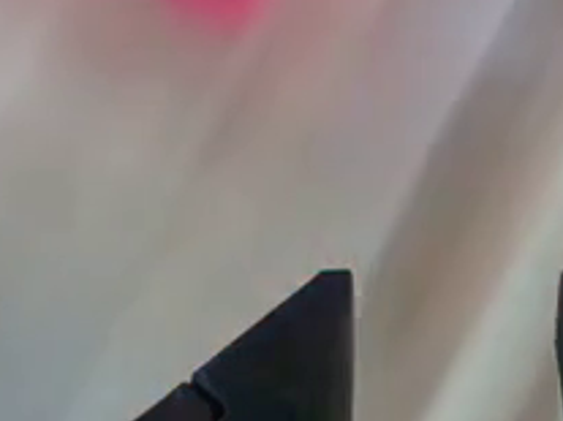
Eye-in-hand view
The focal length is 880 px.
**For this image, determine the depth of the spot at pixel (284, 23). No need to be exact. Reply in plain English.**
31 cm from the camera.

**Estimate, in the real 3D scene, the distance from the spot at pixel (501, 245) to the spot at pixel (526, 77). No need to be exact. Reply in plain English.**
Roughly 6 cm.

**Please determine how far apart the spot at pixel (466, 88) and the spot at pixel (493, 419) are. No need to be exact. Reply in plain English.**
Straight line: 12 cm.

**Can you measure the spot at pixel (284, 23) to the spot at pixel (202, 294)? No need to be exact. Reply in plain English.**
roughly 10 cm

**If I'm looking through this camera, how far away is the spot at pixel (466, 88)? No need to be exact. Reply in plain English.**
Somewhere near 31 cm.

